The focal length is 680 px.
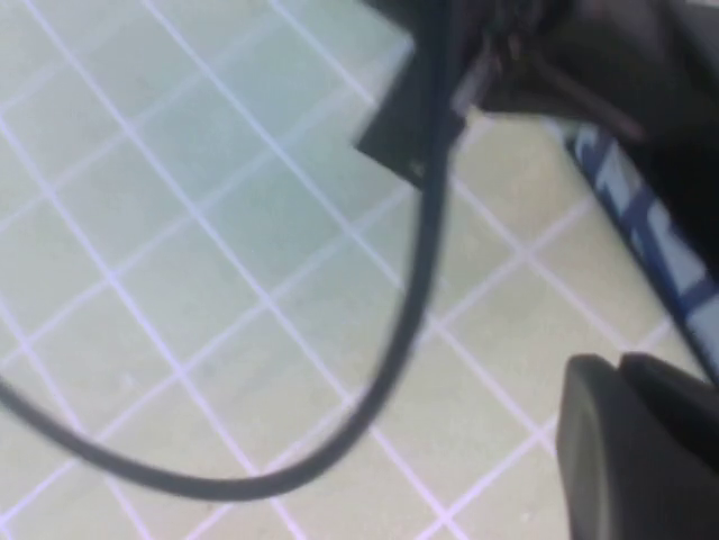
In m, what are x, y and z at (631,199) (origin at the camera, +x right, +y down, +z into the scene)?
(0.085, -0.026, 0.214)

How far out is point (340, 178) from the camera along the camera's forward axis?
25.7 centimetres

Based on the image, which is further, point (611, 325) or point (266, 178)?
point (266, 178)

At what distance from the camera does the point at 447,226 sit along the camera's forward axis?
24.4 centimetres

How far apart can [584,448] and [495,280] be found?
0.432ft

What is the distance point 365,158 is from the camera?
10.22 inches

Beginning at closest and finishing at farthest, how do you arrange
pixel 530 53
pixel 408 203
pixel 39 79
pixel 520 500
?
pixel 530 53, pixel 520 500, pixel 408 203, pixel 39 79

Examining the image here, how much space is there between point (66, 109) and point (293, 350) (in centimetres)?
14.6

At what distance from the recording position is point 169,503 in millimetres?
230

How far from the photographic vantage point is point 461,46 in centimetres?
15.7

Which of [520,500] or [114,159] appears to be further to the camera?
[114,159]

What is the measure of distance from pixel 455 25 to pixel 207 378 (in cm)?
14.7

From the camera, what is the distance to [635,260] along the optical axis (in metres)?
0.229

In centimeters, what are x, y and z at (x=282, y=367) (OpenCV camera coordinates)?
(-2.6, 2.9, 23.8)

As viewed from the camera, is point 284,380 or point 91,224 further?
point 91,224

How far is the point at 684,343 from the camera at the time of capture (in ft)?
0.720

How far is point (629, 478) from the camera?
7.7 centimetres

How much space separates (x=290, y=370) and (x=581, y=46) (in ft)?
0.452

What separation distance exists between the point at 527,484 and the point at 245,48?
19.9 centimetres

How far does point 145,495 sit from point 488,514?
0.114 m

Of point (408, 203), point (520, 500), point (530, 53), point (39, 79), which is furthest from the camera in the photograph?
point (39, 79)

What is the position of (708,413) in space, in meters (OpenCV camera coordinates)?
(0.047, 0.017, 0.093)

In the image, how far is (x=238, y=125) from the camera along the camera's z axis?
0.890 feet
